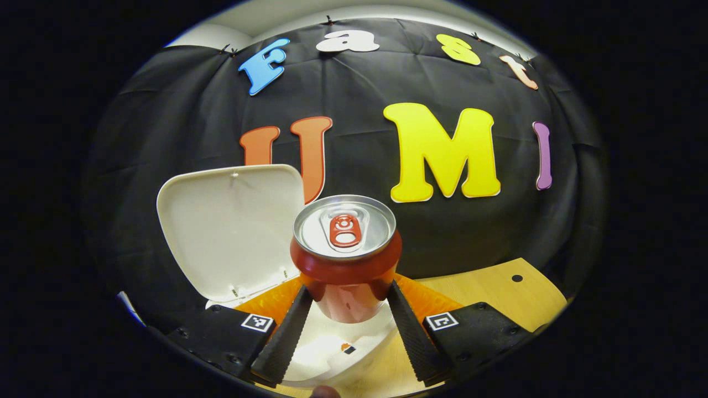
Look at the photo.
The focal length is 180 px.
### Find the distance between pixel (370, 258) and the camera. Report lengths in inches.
I'd say 3.3 in.

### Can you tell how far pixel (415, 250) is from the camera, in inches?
It's 17.5 in away.

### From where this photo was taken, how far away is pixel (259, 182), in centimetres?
Roughly 16.6 cm.

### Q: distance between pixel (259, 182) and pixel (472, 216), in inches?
My estimate is 19.2 in.

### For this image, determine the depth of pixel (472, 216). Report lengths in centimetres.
I'd say 40.2 cm.

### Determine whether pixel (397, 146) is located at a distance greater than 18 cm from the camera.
Yes.

